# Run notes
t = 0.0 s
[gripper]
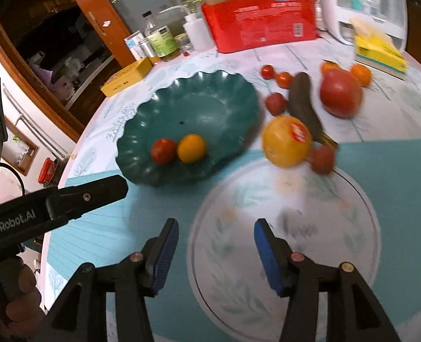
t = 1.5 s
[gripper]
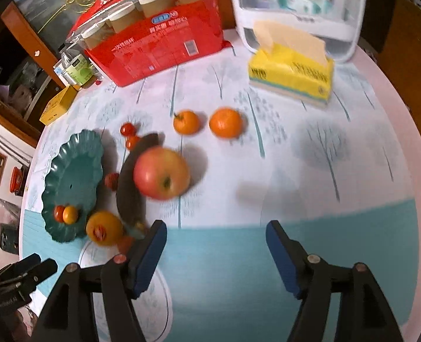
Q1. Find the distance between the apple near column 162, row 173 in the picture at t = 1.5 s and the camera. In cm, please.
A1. 19.0

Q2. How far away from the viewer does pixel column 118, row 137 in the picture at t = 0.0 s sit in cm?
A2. 34.5

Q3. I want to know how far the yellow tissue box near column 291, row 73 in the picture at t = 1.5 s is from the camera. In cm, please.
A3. 21.3

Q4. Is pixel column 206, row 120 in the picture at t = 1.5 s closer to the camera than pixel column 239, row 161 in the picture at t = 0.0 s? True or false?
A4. False

